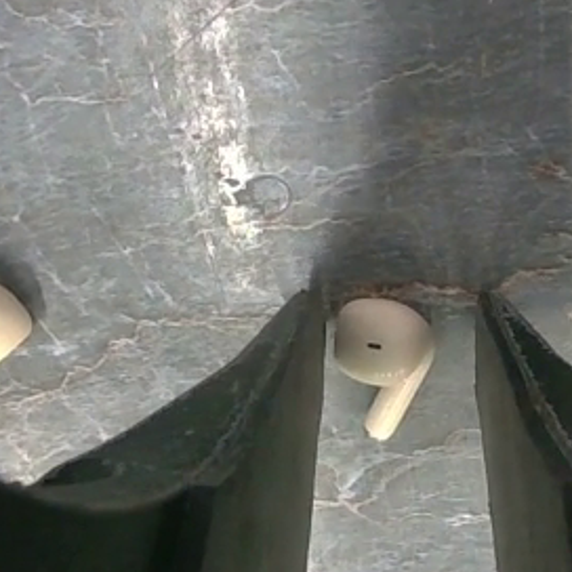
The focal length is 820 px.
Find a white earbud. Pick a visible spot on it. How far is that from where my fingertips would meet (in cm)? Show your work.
Where the fingertips would meet: pixel (399, 312), depth ~ 14.9 cm
White earbud: pixel (383, 337), depth ~ 15.0 cm
Ahead = object depth - fingertip depth = 15.0 - 14.9 = 0.1 cm
Right of the fingertips ~ -0.3 cm
Down from the fingertips ~ 0.5 cm
Total distance = sqrt(ahead**2 + right**2 + down**2) = sqrt(0.1**2 + (-0.3)**2 + 0.5**2) = 0.6 cm
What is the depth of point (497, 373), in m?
0.112
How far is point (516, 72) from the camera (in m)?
0.134
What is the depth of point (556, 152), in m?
0.139
